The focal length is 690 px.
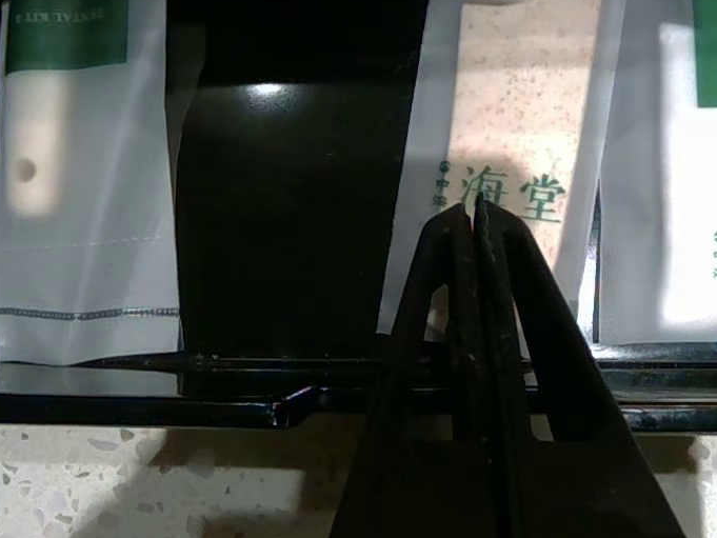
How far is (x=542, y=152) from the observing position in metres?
0.141

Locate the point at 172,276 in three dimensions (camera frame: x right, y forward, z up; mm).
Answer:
(-40, 153, -2)

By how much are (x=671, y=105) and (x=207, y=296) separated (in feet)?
0.348

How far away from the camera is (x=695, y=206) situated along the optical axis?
13.5 centimetres

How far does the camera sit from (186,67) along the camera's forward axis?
15.6 centimetres

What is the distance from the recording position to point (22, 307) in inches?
6.04

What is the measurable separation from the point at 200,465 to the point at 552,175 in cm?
9.9

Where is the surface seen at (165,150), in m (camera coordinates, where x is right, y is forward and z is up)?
(-0.042, 0.155, 0.026)

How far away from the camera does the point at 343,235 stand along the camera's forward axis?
148mm

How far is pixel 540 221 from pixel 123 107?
0.094 m

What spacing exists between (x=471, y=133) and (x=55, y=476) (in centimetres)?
12.1

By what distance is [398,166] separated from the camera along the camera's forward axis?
0.148 m

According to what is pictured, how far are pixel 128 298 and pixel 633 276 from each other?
4.21 inches

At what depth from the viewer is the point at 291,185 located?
15.1cm

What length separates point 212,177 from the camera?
0.154 metres

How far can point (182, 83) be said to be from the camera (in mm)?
156

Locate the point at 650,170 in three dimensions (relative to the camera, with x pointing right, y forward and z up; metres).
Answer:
(0.060, 0.137, 0.021)

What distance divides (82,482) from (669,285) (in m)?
0.135
